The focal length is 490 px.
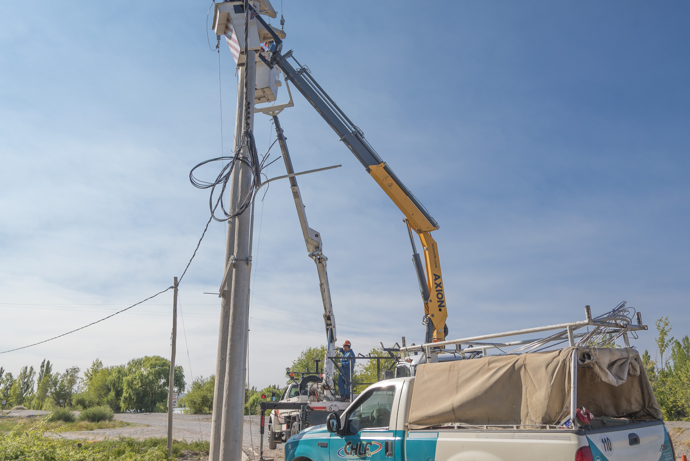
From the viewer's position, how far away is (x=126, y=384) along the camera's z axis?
64683 mm

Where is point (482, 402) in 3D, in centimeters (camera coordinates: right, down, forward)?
(163, 203, 580)

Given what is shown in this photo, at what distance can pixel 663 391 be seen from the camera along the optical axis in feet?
78.4

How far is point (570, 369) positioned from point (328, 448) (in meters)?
3.77

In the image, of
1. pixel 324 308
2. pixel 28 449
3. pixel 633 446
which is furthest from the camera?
pixel 324 308

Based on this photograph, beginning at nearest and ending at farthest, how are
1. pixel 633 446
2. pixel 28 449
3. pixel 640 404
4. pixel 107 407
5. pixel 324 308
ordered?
pixel 633 446 → pixel 640 404 → pixel 28 449 → pixel 324 308 → pixel 107 407

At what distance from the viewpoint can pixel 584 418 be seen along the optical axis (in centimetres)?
497

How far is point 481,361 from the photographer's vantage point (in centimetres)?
609

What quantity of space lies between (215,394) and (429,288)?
9317 millimetres

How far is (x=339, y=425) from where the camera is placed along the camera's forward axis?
7082 mm

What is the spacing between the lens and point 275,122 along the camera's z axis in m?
19.2

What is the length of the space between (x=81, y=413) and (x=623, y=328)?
4187 centimetres

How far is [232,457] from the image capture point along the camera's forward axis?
7.68 meters

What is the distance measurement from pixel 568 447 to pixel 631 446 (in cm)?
114

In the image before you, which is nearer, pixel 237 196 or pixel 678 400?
pixel 237 196

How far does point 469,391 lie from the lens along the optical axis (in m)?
5.96

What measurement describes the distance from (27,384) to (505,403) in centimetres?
7867

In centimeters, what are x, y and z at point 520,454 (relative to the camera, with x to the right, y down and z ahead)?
(177, 226, 497)

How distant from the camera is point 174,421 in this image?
41.2m

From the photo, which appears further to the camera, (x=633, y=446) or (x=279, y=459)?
(x=279, y=459)

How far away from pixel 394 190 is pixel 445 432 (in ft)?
38.2

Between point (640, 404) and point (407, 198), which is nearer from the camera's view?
point (640, 404)

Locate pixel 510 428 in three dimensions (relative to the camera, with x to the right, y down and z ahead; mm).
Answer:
(1801, 2141, 5322)
